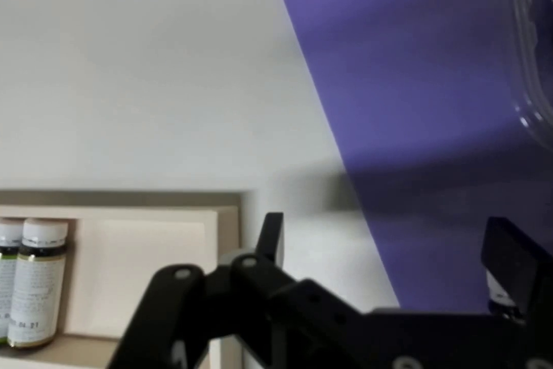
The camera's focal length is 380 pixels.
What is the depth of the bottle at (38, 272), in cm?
23.2
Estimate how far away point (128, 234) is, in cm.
22.8
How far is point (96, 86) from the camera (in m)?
0.23
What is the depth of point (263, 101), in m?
0.21
